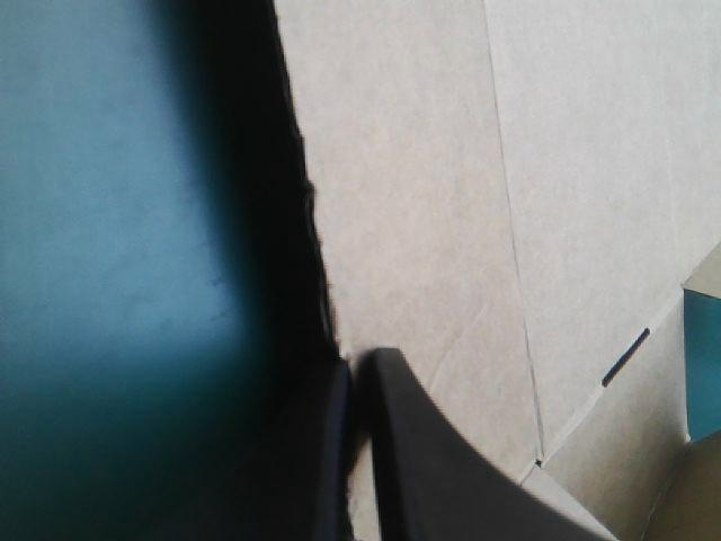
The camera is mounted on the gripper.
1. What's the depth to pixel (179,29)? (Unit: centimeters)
9.8 cm
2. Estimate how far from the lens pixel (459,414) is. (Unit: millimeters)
148 mm
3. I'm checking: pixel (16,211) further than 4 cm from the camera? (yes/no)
yes
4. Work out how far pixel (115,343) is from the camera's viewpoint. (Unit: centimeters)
9.3 cm
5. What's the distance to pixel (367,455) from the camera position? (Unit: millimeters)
115 mm
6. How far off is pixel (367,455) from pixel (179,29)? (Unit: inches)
3.5 in
